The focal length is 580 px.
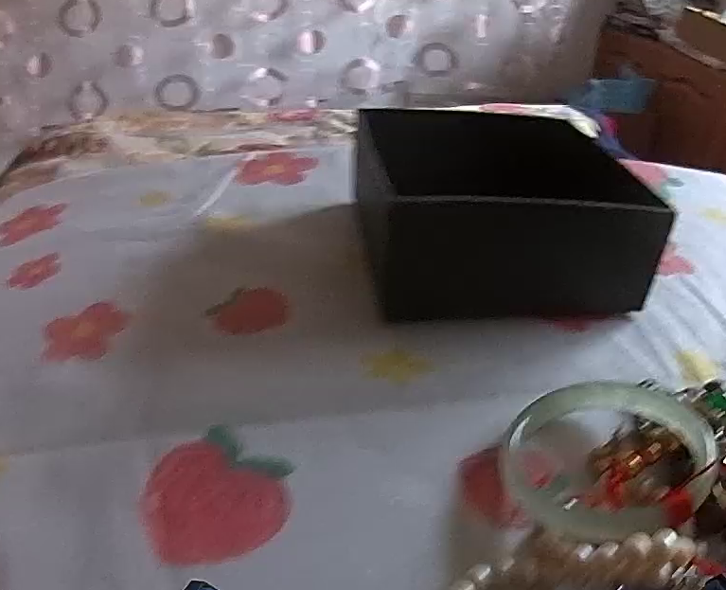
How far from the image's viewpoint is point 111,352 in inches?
9.05

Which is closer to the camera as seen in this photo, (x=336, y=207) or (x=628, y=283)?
(x=628, y=283)

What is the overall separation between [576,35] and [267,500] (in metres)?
2.310

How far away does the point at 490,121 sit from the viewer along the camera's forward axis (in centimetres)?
31.9

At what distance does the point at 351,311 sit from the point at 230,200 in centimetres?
13.9

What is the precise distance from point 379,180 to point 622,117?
5.994 ft

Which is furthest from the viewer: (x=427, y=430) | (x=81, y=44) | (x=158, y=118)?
(x=81, y=44)

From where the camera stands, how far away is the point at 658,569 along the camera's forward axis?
123 mm

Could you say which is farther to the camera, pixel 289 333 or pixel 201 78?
pixel 201 78

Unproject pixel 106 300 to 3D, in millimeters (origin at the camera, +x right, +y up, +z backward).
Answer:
(-124, 2, -263)

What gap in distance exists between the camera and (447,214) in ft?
0.706

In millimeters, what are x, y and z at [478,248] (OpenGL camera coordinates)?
(44, 19, -225)

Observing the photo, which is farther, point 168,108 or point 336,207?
point 168,108

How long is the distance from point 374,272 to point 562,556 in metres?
0.149

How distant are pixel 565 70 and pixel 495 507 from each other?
7.466 ft

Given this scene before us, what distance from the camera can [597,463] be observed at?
0.177m

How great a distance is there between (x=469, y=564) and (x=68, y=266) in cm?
25.6

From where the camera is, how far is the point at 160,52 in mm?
1832

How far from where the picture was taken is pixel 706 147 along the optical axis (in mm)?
1566

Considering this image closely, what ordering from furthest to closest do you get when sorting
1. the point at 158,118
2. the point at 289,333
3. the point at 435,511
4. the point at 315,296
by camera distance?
1. the point at 158,118
2. the point at 315,296
3. the point at 289,333
4. the point at 435,511

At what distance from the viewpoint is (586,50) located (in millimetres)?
2068

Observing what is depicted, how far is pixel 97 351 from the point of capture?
231 millimetres

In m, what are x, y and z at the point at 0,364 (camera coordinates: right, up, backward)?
(-0.166, -0.021, -0.227)
